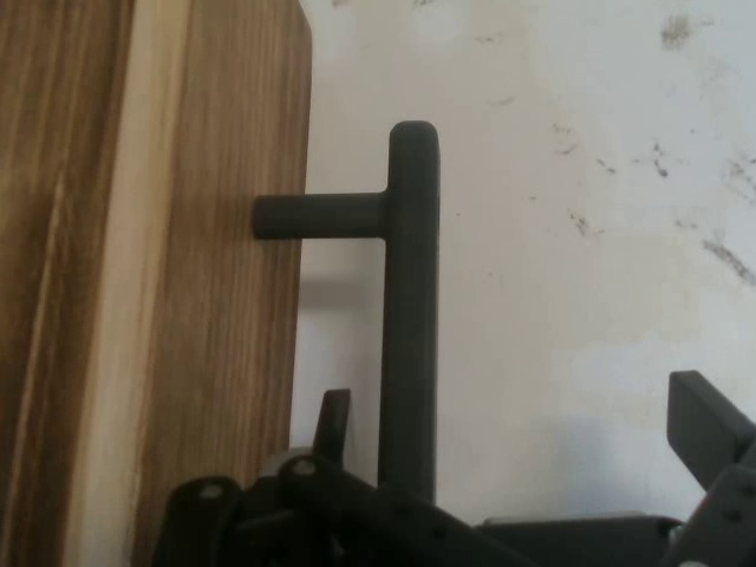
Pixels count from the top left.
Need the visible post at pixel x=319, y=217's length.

1.6 inches.

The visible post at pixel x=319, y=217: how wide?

0.5 inches.

